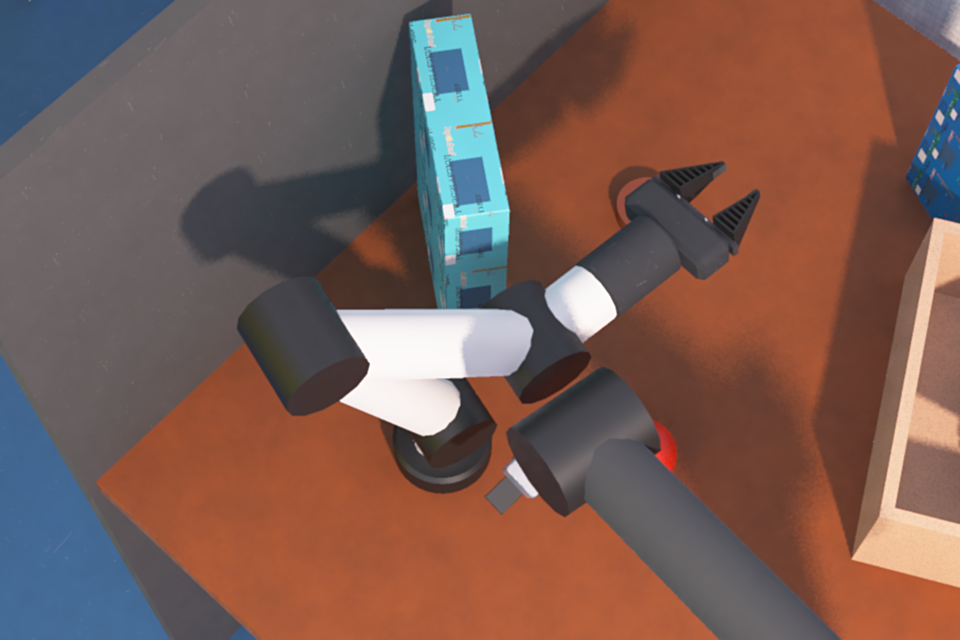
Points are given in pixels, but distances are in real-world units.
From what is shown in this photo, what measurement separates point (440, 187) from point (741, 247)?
1.420ft

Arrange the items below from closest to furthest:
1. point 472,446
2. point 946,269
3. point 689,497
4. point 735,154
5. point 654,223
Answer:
point 689,497 < point 654,223 < point 472,446 < point 946,269 < point 735,154

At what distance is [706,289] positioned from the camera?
1717 mm

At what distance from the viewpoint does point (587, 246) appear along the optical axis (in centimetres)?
173.7

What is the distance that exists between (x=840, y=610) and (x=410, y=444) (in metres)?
0.42

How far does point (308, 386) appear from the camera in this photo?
4.115 feet

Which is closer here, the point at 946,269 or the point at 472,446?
the point at 472,446

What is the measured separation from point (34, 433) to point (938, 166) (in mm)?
1303

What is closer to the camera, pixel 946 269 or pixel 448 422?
pixel 448 422

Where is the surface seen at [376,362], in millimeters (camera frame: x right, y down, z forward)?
(-77, 32, 1305)

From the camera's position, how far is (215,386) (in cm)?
167.0

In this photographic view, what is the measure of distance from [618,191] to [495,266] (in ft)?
1.00

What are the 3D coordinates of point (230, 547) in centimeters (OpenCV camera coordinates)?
(-22.8, 20.8, 160.3)

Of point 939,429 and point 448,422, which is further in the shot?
point 939,429

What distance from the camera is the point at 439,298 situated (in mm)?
1648

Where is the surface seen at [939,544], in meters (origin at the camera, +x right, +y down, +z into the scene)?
(0.396, 0.194, 1.512)

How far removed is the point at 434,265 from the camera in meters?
1.65

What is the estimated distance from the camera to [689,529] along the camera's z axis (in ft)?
3.90

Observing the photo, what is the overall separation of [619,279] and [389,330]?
0.23 m

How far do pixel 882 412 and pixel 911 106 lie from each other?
357 mm

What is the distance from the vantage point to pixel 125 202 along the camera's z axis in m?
1.34

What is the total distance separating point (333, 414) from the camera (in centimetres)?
165.9

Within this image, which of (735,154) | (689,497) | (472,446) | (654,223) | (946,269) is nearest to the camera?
(689,497)
